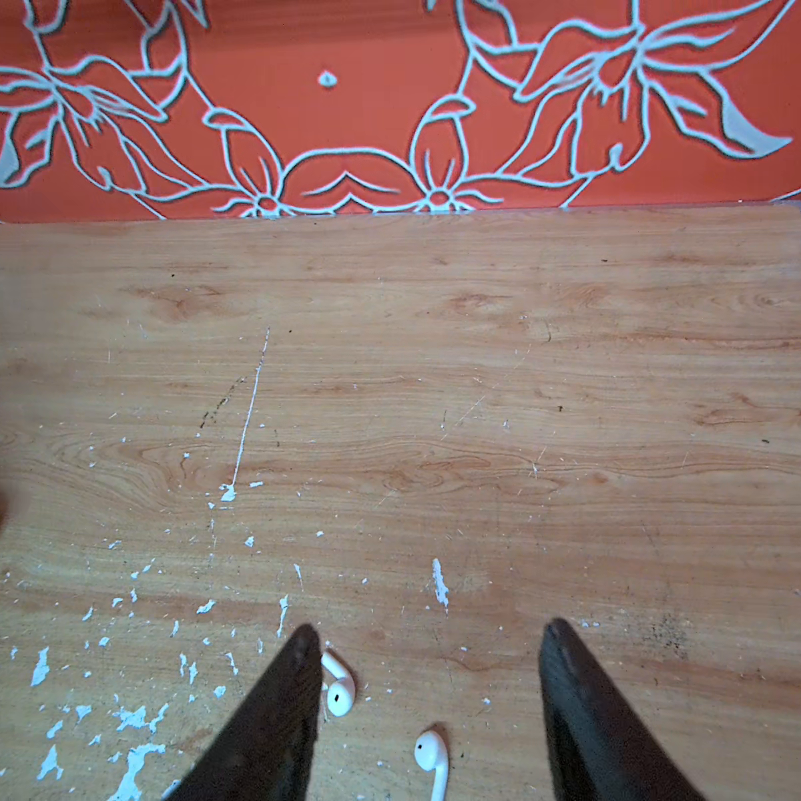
Along the approach axis, how far is the earbud at column 343, row 688 ahead of the jaws? 3.8 inches
what's the in-plane offset to the earbud at column 343, row 688 from the tool tip's line Left 1.9 inches, down 6.8 inches
